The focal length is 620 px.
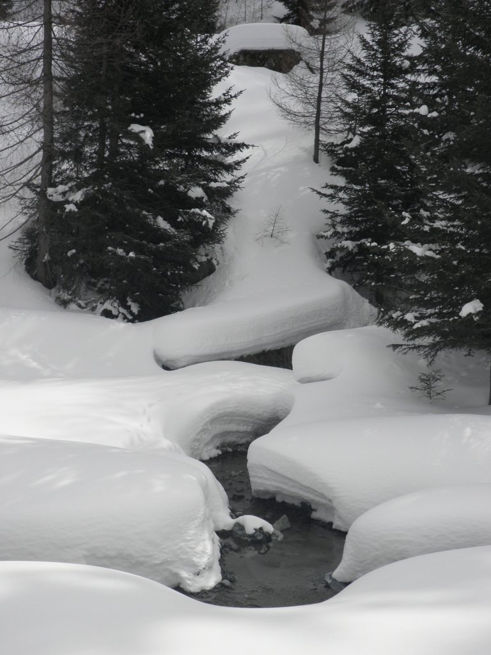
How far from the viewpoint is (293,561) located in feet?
22.9

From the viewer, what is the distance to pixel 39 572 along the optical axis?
13.0 ft

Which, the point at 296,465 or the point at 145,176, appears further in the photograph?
the point at 145,176

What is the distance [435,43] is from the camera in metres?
10.0

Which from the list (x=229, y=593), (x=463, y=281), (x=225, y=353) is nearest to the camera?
(x=229, y=593)

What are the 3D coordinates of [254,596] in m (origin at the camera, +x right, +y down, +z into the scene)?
(0.09, 2.66, 6.16)

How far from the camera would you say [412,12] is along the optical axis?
2027 centimetres

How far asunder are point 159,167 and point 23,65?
12.4ft

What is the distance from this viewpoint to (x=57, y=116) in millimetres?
13914

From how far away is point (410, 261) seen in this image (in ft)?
30.4

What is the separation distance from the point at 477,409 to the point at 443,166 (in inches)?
152

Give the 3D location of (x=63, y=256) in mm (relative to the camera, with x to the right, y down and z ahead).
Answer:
(-4218, -1638, 14445)

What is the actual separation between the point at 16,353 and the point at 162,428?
391 centimetres

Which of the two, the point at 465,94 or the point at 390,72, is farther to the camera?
the point at 390,72

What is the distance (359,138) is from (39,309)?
30.9 feet

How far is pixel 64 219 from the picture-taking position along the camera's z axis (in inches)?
557

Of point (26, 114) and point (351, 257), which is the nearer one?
point (26, 114)

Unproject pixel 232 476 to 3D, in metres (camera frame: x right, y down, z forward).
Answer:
(-0.20, 2.24, 9.36)

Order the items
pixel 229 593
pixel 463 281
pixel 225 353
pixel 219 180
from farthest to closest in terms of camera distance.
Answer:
1. pixel 219 180
2. pixel 225 353
3. pixel 463 281
4. pixel 229 593

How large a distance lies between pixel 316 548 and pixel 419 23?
11.3 metres

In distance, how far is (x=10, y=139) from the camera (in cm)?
1936

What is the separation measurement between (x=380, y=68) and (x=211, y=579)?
14404 millimetres

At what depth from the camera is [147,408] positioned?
32.6 ft
